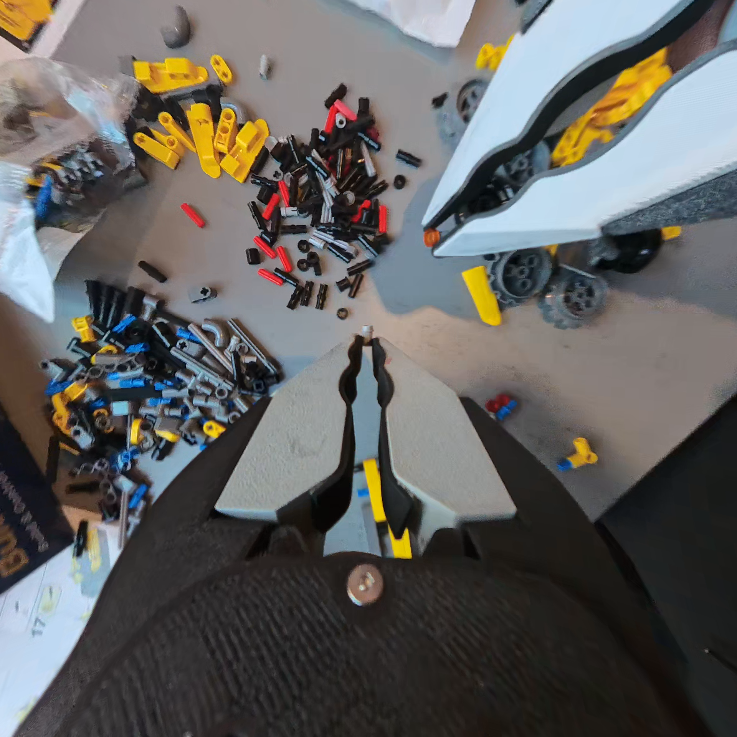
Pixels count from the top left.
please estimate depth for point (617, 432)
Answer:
Roughly 21.5 cm.
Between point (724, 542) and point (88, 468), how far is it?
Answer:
About 44.5 cm, straight-line.
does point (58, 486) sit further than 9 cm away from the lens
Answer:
Yes
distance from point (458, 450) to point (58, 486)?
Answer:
Straight line: 26.0 cm.
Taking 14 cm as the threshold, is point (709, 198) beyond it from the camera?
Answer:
No
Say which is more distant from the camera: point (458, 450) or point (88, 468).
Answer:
The more distant is point (88, 468).
